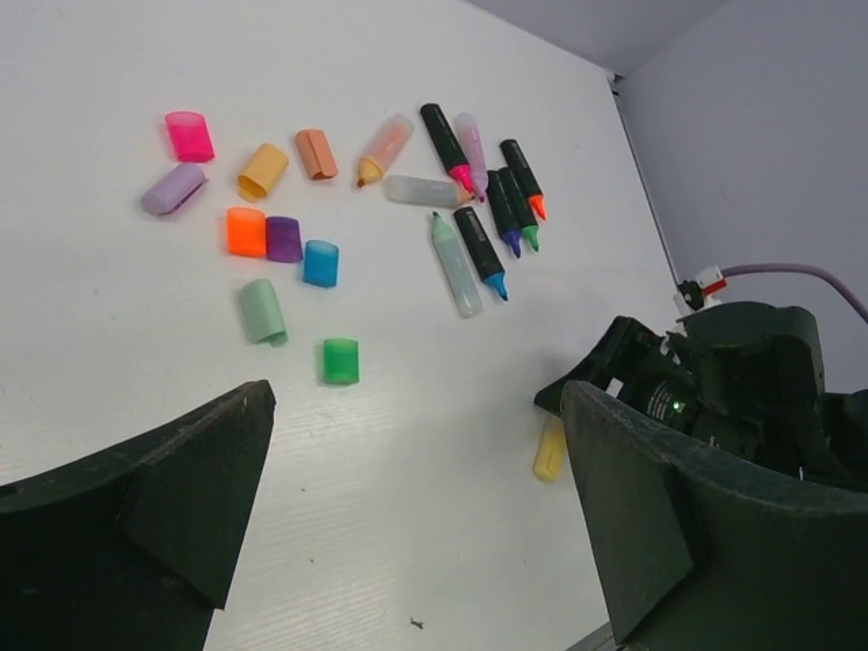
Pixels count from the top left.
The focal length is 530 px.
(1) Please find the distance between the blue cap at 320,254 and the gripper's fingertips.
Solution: The fingertips are 10.7 in from the blue cap at 320,254.
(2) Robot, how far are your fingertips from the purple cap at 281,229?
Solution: Roughly 10.7 in.
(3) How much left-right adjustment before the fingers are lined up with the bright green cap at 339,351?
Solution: Maybe 2.5 in to the left.
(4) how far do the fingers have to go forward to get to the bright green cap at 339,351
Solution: About 5.9 in, forward only.
